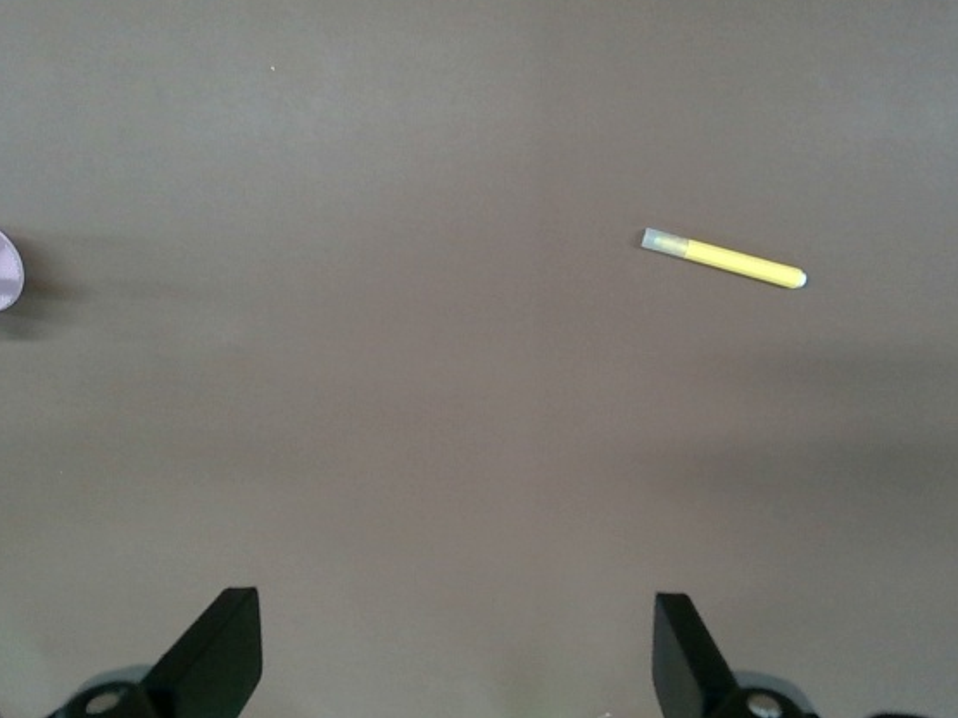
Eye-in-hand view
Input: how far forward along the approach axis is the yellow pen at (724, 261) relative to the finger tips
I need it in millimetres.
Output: 387
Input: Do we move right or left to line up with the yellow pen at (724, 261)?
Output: right
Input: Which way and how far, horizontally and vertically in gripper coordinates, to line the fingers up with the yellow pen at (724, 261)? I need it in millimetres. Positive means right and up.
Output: 189, 98
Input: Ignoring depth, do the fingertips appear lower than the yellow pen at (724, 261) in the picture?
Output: yes
